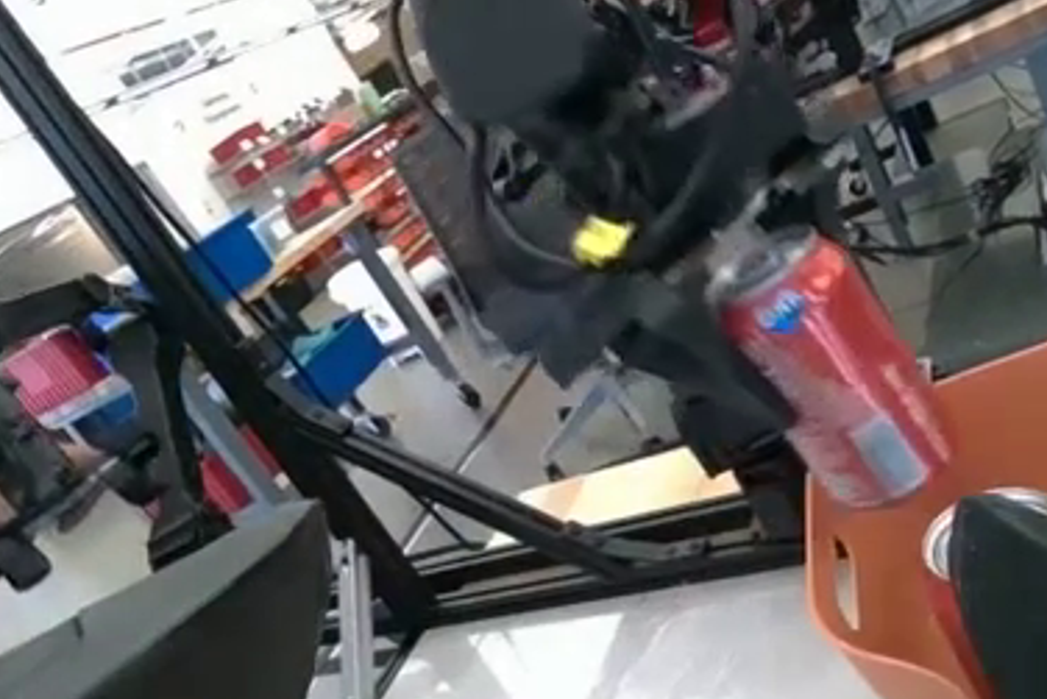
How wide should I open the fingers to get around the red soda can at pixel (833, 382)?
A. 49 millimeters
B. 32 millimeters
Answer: A
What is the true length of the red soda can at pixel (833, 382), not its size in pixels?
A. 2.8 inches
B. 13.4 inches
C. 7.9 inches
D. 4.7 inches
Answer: D
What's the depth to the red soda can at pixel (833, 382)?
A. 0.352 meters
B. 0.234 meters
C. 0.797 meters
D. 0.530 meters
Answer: A
